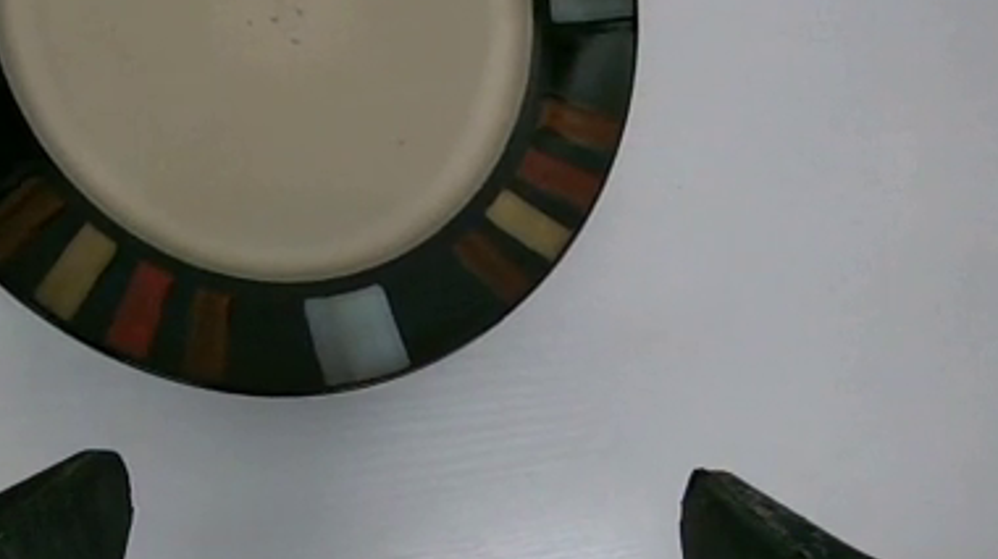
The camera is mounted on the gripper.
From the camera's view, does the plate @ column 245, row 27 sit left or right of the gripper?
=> Left
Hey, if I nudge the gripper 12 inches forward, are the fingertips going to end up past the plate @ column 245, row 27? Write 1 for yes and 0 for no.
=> 1
